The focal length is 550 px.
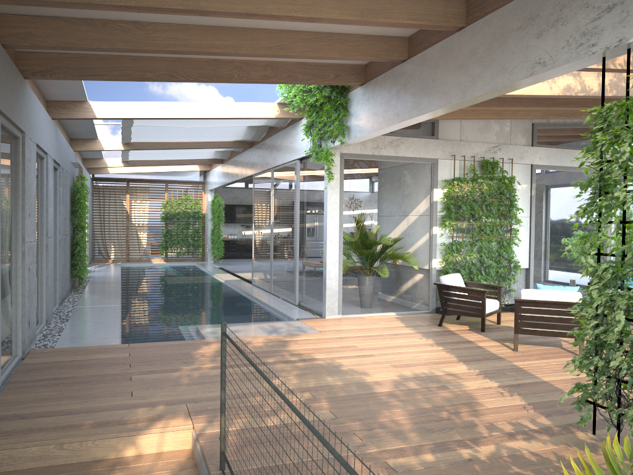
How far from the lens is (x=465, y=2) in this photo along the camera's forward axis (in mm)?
5246

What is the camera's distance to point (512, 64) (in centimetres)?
459

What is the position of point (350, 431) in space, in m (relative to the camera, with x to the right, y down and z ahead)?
(0.25, 1.42, 4.00)

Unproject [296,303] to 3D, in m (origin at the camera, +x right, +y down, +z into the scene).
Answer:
(-0.38, 1.24, 10.27)

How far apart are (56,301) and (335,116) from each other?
19.2ft

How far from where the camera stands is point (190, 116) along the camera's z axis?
923cm

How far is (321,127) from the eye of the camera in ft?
28.4

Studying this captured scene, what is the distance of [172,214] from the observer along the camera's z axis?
20.9 m

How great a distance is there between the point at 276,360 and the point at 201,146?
8.56 m

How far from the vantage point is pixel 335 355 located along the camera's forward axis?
20.7 ft

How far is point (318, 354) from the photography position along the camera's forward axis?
633 cm

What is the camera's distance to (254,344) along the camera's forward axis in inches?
269

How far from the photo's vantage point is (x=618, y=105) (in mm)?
3732

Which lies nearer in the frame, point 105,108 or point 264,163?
point 105,108

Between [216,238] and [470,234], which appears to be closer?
[470,234]

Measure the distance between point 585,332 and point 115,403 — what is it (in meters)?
3.69

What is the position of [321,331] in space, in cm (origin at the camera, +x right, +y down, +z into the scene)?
(7, 132, 767)

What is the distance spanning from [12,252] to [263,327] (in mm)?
3479

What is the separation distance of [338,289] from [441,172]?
2.73 metres

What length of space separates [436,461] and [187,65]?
17.2 ft

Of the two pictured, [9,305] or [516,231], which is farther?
[516,231]

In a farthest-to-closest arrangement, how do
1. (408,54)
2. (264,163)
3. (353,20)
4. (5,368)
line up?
(264,163), (408,54), (5,368), (353,20)

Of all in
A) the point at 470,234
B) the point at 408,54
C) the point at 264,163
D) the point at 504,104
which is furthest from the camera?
the point at 264,163
